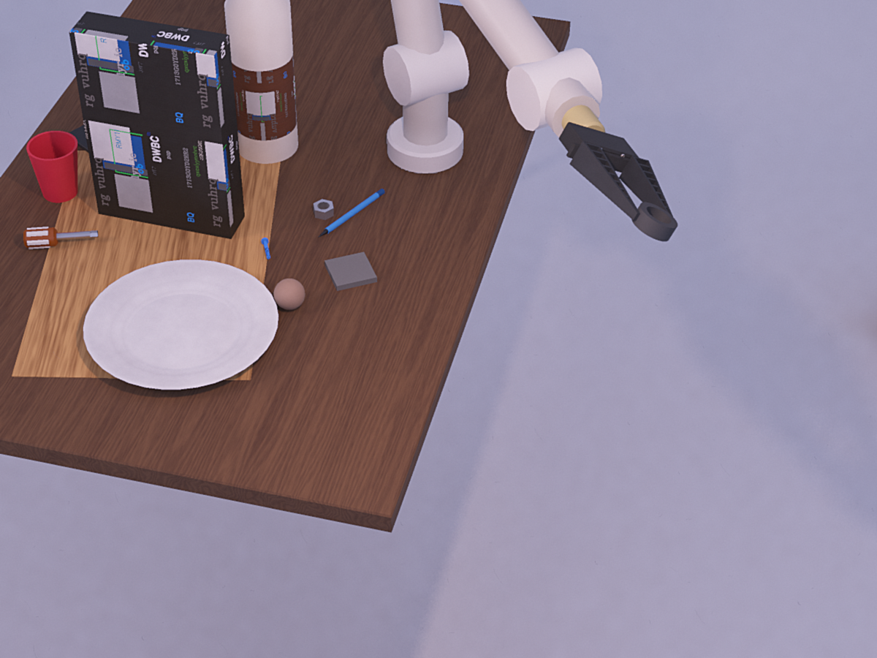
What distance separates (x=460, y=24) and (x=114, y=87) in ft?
2.333

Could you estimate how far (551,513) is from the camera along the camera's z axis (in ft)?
9.434

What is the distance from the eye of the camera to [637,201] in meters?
3.534

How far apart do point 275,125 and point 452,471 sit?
88.4cm

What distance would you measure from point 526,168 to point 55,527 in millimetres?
1349

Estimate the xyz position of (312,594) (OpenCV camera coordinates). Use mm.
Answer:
(-210, 442, 2737)

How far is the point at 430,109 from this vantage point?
226.9 centimetres

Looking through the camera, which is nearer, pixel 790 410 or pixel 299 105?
pixel 299 105

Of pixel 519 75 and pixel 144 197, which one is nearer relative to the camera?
pixel 519 75

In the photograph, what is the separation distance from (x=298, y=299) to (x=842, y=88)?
216.9 centimetres

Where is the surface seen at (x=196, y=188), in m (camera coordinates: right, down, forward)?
(-0.317, -0.185, 2.161)

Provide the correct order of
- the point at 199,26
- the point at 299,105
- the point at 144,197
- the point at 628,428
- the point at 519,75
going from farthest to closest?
the point at 628,428, the point at 199,26, the point at 299,105, the point at 144,197, the point at 519,75

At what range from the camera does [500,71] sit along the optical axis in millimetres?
2513

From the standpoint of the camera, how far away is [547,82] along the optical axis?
6.585ft

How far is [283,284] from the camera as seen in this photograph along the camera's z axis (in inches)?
81.95

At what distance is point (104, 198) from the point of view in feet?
7.280

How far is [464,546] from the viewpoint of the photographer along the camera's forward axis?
2818mm
